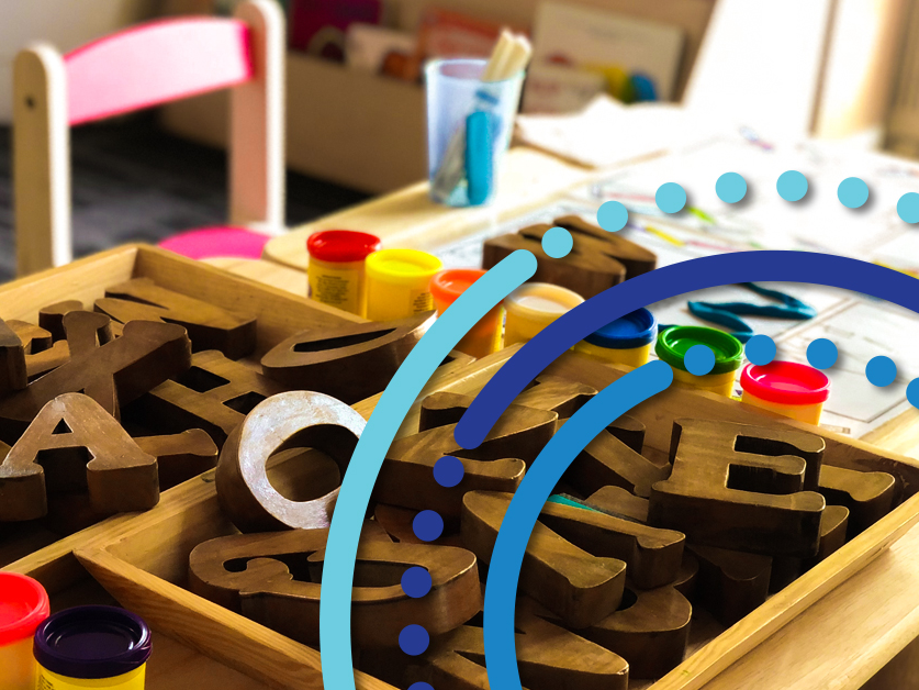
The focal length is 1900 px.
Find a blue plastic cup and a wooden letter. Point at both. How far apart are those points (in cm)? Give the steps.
Blue plastic cup: pixel (467, 129), depth ≈ 180.2 cm
Wooden letter: pixel (294, 585), depth ≈ 106.4 cm
Offset across the image ≈ 38.2 cm
Depth offset = 180.2 − 106.4 = 73.8 cm
Total distance = √(offset across the image² + depth offset²) = √(38.2² + 73.8²) = 83.1 cm
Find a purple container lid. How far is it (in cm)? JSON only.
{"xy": [91, 642], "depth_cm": 99.0}
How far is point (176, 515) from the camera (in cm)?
115.4
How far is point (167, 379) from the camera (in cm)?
134.1
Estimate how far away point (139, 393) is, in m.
1.312
